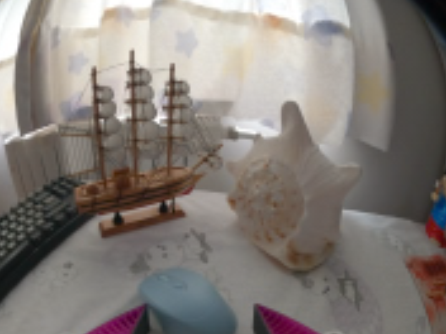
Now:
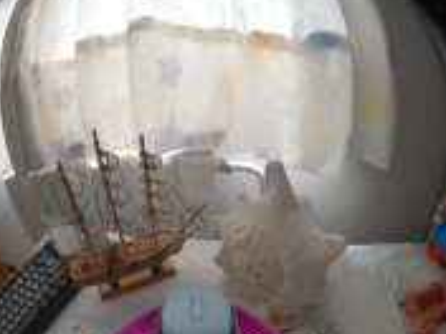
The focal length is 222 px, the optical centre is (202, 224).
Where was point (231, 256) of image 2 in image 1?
[248, 189]
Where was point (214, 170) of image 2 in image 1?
[221, 135]
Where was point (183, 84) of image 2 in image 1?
[198, 55]
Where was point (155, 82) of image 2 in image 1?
[174, 49]
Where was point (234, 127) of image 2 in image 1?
[244, 96]
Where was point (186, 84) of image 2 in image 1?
[201, 55]
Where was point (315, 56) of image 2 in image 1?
[321, 40]
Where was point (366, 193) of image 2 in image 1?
[364, 175]
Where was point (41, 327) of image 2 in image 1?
[28, 263]
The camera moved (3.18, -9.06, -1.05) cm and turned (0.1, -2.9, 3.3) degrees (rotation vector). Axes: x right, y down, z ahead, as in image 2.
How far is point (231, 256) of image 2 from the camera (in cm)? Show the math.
Same point in image 1: (248, 189)
Lens distortion: small
Corrected for the turn = (248, 189) rotated by (-0.1, 2.9, -3.3) degrees = (258, 186)
Parallax in y = 186 - 256 = -70 px
Pixels from centre = 186 - 224 = -38 px
Depth = (focal length * move down - pixels from centre * move ahead) / parallax = (222 * (-9.06) - (-38) * (-1.05)) / (-70) = (-2011.32 - 39.9) / (-70) = -2051.22 / (-70) = 29.3 cm
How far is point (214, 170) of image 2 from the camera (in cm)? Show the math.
Same point in image 1: (221, 135)
Lens distortion: too large to triangulate
Depth by eye ≈ 51.8 cm
